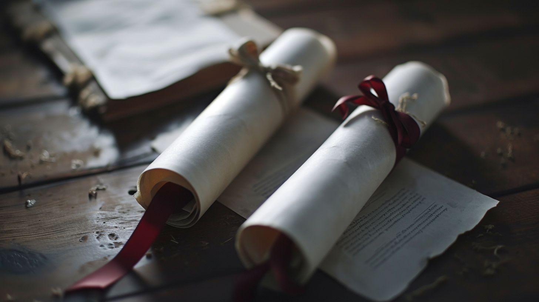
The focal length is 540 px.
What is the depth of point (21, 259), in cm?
40.6
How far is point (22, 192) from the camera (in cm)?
46.1
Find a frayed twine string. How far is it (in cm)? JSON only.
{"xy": [270, 72], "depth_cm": 49.1}
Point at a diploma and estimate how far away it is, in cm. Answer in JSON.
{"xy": [339, 176], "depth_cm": 39.5}
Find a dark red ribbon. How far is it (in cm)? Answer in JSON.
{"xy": [138, 237], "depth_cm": 40.8}
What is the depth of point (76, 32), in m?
0.631
